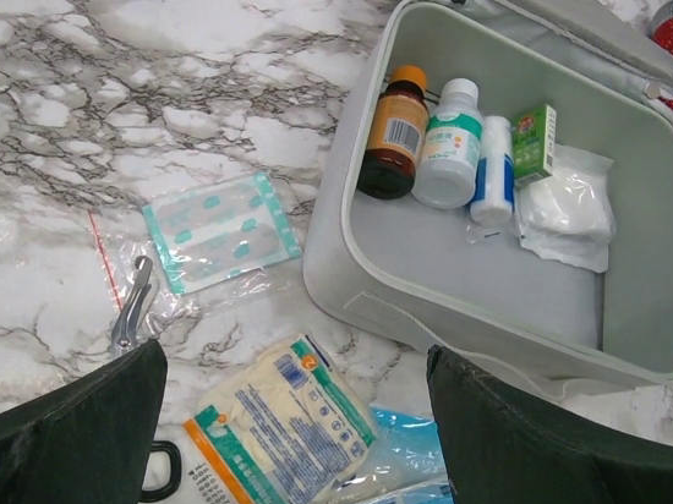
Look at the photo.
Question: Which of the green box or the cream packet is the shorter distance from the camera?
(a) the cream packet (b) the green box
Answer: (a)

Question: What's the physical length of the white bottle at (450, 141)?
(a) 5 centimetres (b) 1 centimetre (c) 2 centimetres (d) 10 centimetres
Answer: (d)

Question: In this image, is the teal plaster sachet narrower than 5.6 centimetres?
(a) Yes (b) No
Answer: (b)

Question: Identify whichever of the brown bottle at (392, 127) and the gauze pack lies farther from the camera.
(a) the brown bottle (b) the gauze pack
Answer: (b)

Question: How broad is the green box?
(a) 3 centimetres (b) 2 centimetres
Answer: (a)

